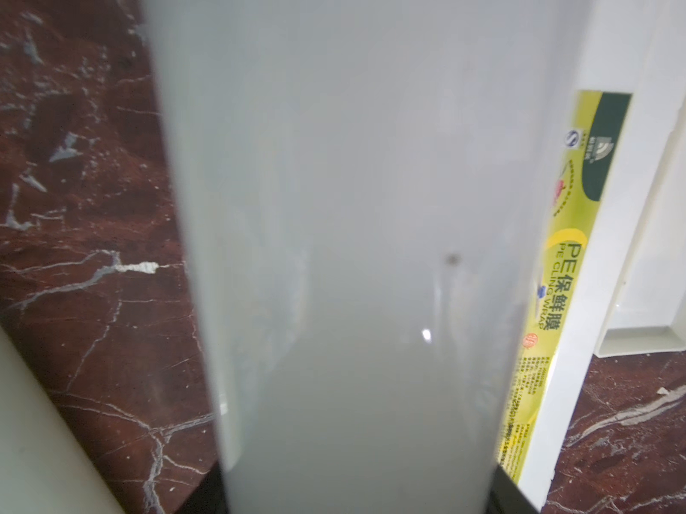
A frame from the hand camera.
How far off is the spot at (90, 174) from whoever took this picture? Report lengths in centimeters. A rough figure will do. I'd estimate 14 centimeters.
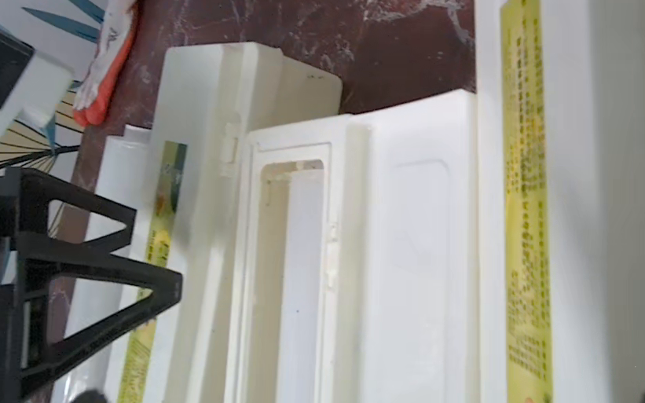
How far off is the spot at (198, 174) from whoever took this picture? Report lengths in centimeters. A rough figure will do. I'd estimate 32 centimeters.
